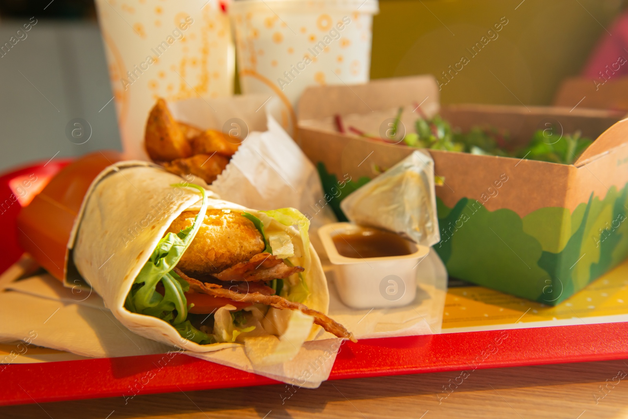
Would the tortilla wrap at [136, 238] go between two walls 4 centimetres apart? Answer yes or no.
No
depth from camera for the tortilla wrap at [136, 238]
[cm] No need to be exact. Don't use digits.
Twenty centimetres
